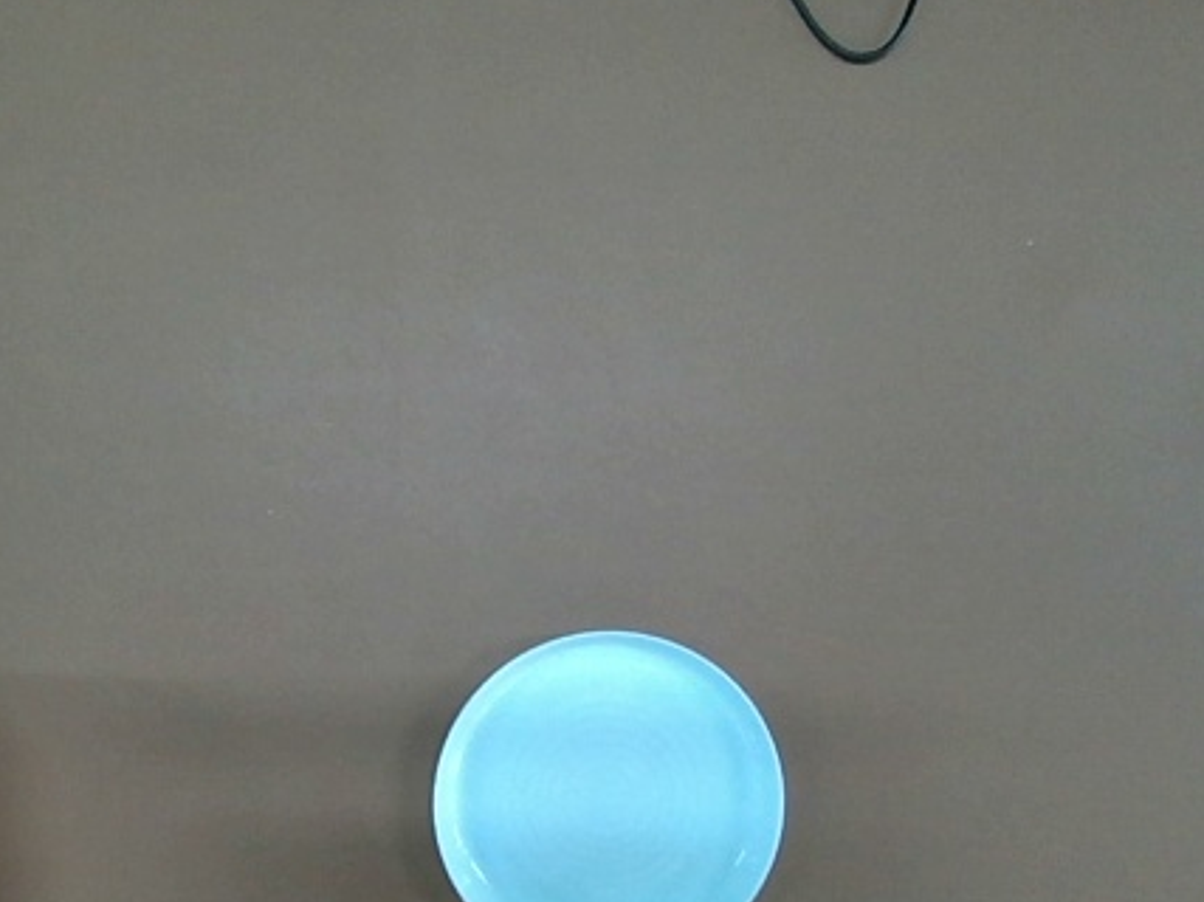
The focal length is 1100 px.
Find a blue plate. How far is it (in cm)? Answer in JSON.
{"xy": [613, 776], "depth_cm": 58.8}
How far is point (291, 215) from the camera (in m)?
0.579
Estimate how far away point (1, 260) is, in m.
0.581
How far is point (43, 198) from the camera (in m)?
0.579
